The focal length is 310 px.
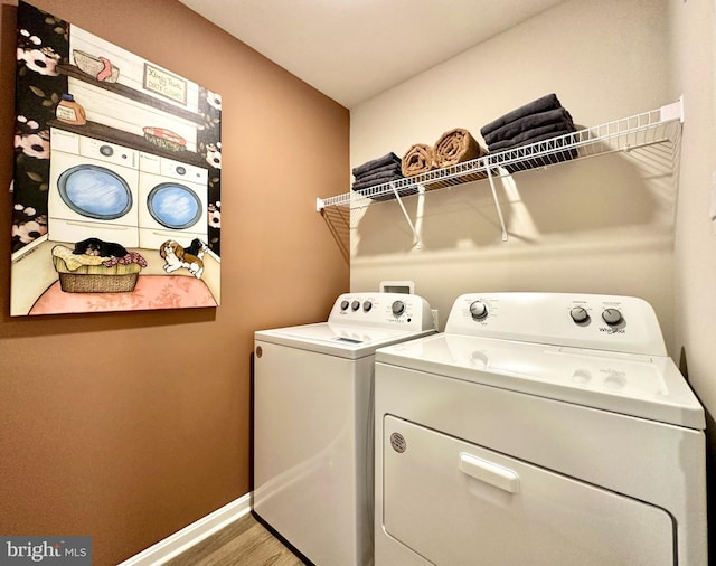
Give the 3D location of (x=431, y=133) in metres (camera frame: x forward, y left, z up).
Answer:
(1.83, -0.44, 0.89)

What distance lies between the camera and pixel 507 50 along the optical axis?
1550 mm

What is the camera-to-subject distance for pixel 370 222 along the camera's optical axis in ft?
6.96

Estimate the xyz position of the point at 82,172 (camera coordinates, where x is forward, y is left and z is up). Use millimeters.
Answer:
(1091, 982, 393)

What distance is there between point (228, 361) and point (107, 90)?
1228mm

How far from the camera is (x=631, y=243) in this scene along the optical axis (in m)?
1.24

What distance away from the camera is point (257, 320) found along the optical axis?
65.7 inches

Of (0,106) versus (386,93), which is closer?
(0,106)

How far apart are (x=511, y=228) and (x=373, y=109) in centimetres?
130

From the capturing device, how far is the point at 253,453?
5.32 ft

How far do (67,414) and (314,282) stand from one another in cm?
127

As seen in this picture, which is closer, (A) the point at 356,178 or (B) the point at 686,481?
(B) the point at 686,481

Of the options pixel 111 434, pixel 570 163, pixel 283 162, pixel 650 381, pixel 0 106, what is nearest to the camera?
pixel 650 381

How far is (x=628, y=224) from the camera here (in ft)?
4.10

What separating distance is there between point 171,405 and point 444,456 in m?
1.16

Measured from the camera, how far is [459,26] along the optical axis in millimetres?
1532

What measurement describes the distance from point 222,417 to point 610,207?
2.00 meters

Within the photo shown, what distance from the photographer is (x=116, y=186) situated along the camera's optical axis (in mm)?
1168

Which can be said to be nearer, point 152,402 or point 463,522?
point 463,522

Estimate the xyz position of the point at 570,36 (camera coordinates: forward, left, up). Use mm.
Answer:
(1371, -949, 1105)

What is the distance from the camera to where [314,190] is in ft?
6.62

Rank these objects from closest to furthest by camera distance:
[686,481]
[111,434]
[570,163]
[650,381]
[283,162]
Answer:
[686,481] < [650,381] < [111,434] < [570,163] < [283,162]

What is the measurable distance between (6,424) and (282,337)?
91 cm
